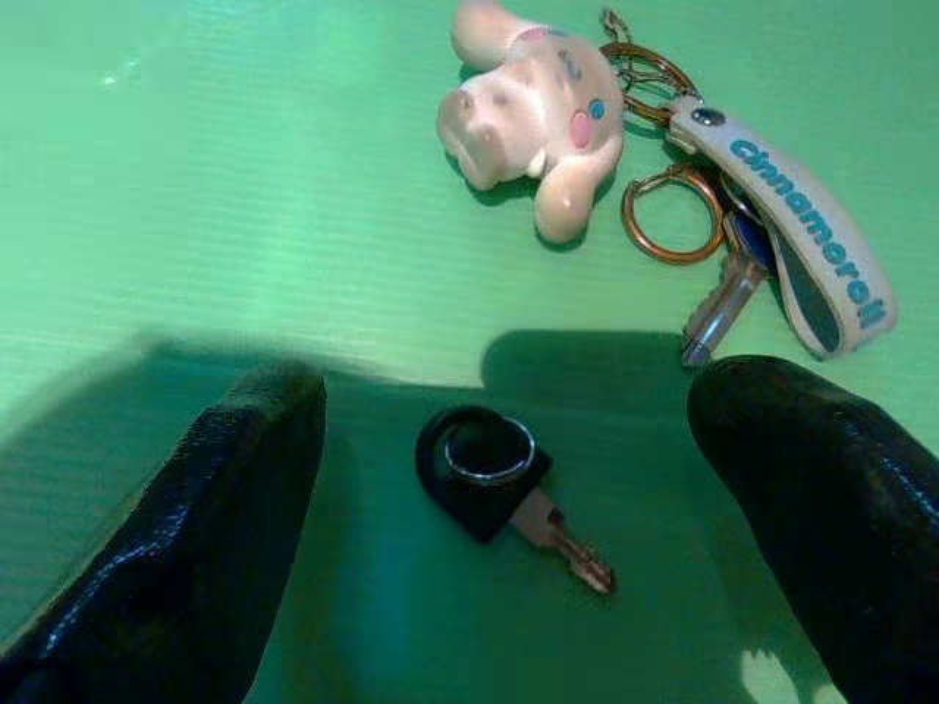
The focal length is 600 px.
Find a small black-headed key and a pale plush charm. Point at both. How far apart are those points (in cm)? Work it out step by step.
Small black-headed key: pixel (484, 462), depth ≈ 10.5 cm
Pale plush charm: pixel (521, 103), depth ≈ 11.5 cm
Gap across the image ≈ 6.8 cm
Depth gap = 11.5 − 10.5 = 1.0 cm
Total distance = √(gap across the image² + depth gap²) = √(6.8² + 1.0²) = 6.9 cm
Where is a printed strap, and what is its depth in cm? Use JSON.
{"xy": [800, 236], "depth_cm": 11.2}
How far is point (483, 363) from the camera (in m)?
0.118
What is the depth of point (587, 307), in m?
0.124
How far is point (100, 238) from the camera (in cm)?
12.2
